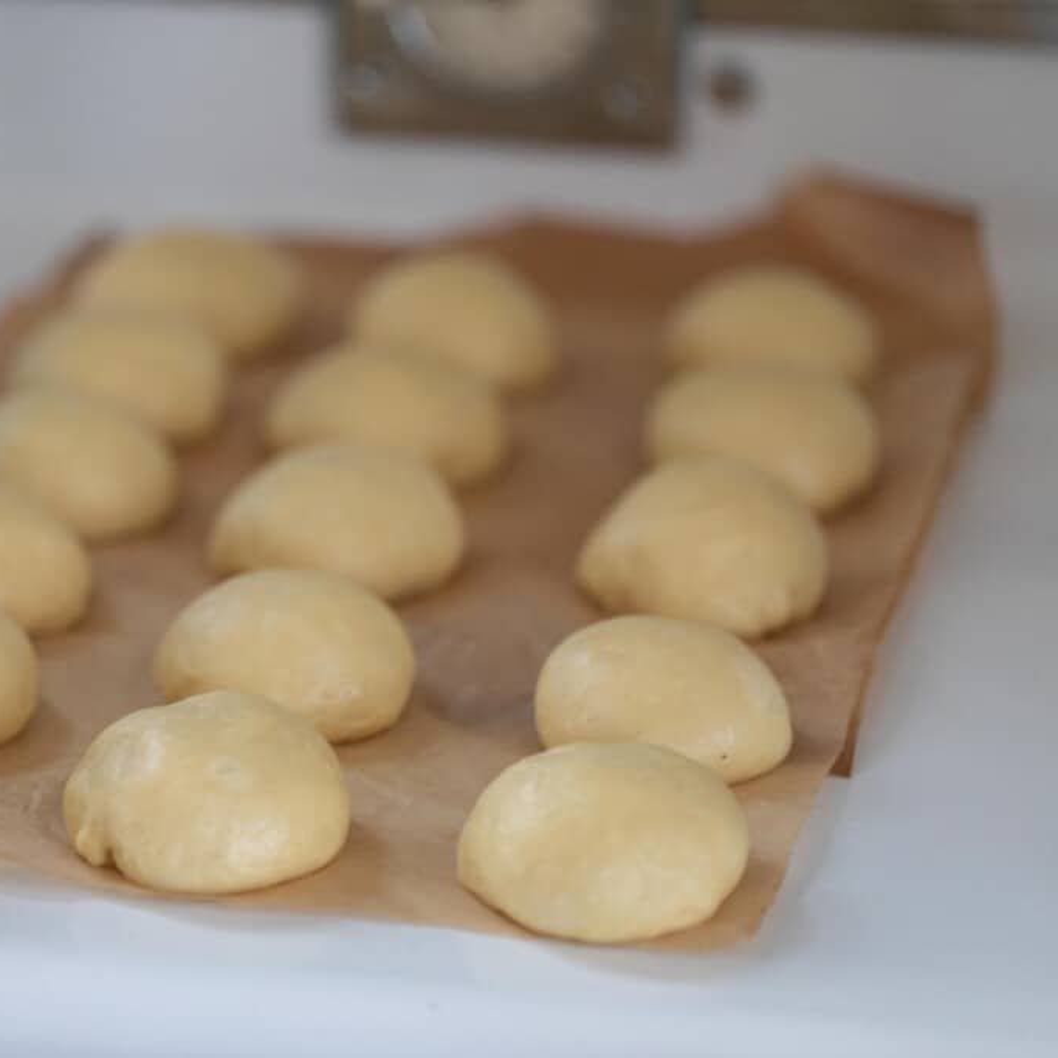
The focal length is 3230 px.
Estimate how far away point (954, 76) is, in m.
1.119
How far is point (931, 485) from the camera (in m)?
0.964
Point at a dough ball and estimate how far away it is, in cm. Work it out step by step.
Pixel: (604, 841)
Edges: (459, 845), (747, 841)
Size in pixels = √((747 − 459)² + (845 − 841)²) = 288 px
True size ≈ 6.7 cm
Distance from the camera = focal length × true size ÷ size in pixels = 3230 × 6.7 ÷ 288 = 75.1 cm
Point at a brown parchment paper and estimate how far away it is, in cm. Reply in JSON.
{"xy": [453, 620], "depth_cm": 92.5}
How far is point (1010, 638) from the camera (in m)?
0.885
